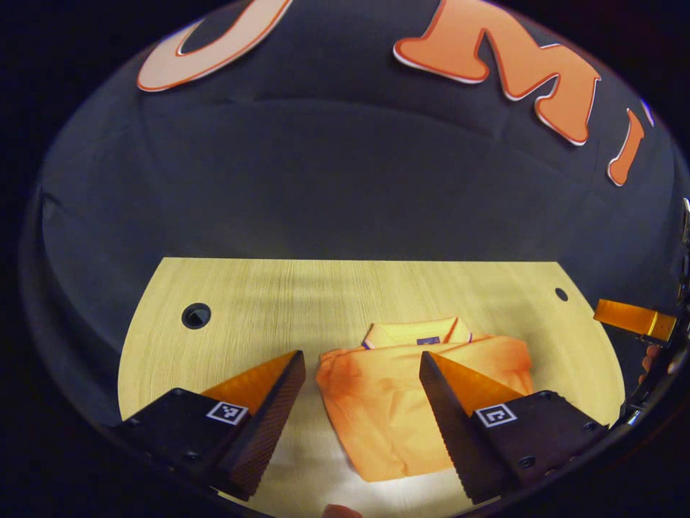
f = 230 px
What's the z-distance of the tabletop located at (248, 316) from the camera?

It's roughly 33.8 cm from the lens.

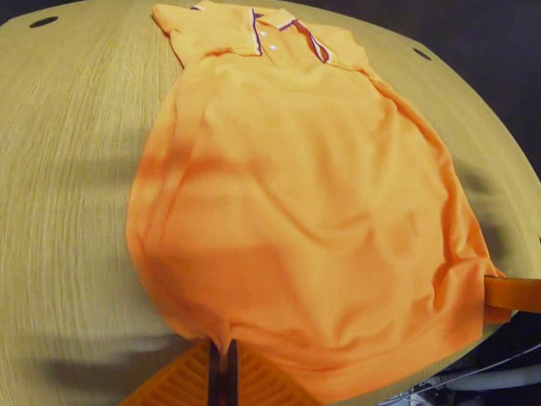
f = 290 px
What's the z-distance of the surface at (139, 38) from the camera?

It's roughly 27.5 cm from the lens.

